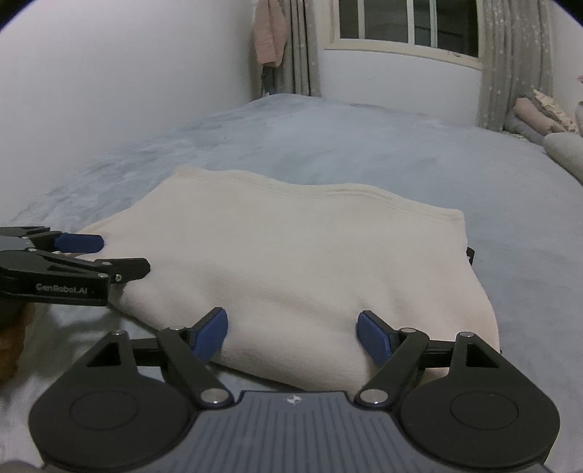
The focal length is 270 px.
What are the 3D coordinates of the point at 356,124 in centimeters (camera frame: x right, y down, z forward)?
(18.0, -37.2, 70.2)

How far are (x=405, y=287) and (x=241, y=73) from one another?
2.442m

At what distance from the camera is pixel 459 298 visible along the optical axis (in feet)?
0.468

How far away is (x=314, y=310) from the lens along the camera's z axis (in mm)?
145

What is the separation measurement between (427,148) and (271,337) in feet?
1.875

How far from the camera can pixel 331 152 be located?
0.471 m

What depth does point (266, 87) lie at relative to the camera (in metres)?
2.044

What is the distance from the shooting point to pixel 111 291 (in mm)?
176

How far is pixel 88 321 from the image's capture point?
6.62 inches

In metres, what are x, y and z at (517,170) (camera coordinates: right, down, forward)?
(0.540, -0.203, 0.466)

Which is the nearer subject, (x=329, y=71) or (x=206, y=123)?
(x=206, y=123)

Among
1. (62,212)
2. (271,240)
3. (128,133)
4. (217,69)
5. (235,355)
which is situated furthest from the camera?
(217,69)

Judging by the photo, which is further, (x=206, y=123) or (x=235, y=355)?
(x=206, y=123)

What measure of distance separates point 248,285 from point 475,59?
2606 mm

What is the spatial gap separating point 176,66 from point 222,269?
1800mm

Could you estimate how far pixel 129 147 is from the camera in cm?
58.5

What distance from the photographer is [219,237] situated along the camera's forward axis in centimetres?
23.2

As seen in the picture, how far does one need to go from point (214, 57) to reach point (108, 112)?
99.9cm

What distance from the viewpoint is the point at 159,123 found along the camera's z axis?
1.366 meters

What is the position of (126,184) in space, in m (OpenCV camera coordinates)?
(-0.286, -0.120, 0.390)

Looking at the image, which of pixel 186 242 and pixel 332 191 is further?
pixel 332 191

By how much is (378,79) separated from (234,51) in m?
1.232

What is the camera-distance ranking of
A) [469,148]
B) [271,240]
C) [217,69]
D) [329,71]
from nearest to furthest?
[271,240]
[469,148]
[217,69]
[329,71]
